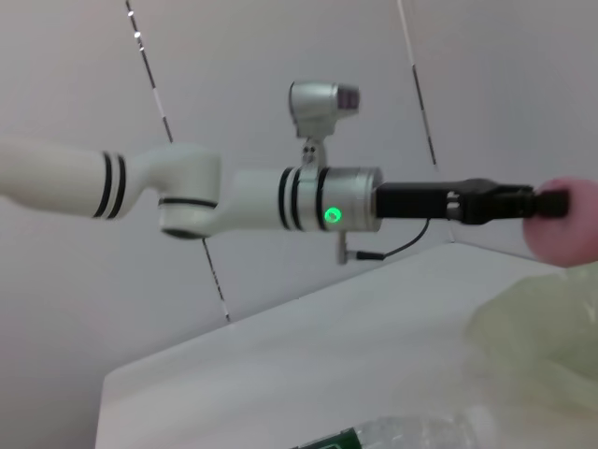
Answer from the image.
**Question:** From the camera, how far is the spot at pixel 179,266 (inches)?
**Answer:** Approximately 34 in.

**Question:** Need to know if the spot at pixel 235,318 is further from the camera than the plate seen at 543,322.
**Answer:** Yep.

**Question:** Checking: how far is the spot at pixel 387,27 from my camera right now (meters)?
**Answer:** Approximately 0.86 m.

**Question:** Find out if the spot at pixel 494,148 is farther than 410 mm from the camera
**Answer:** Yep.

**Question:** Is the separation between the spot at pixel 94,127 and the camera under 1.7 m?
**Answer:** Yep.

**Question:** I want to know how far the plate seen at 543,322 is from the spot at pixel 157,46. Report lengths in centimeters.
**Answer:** Approximately 60 cm.

